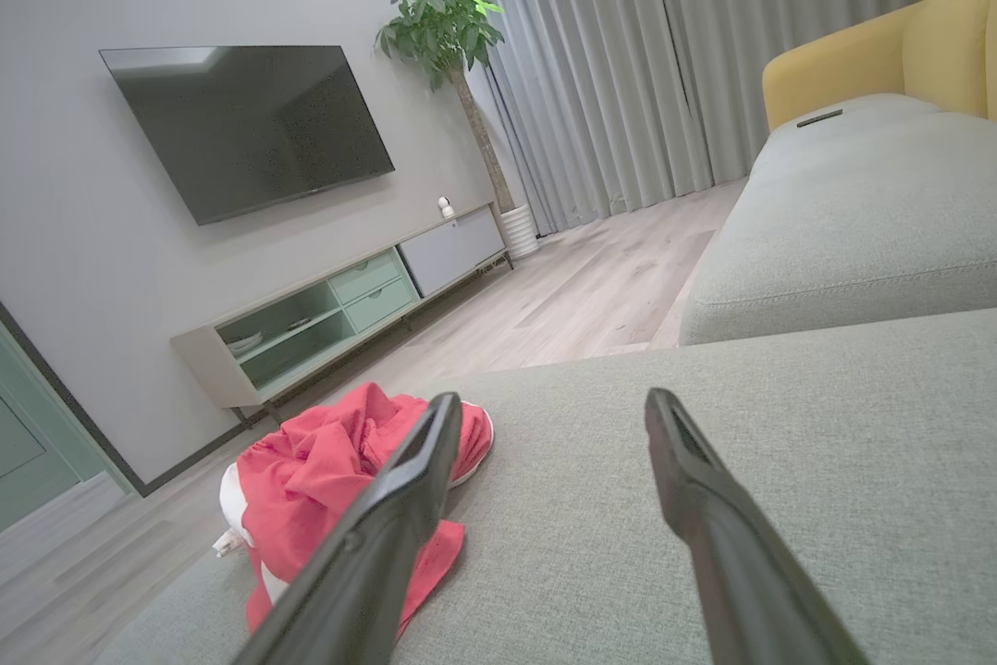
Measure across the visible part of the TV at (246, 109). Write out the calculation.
Real size ≈ 73.6 cm
Endpoints: (228, 47), (274, 204)
Size in the image = √((274 − 228)² + (204 − 47)²) = 164 px
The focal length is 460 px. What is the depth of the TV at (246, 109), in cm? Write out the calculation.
Distance = focal length × real size / size in the image = 460 × 73.6 / 164 = 206.4 cm
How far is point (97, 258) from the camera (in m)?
1.682
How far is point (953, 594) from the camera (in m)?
0.164
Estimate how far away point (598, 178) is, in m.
3.788
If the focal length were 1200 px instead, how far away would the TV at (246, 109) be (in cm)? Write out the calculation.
Distance = focal length × real size / size in the image = 1200 × 73.6 / 164 = 538.5 cm
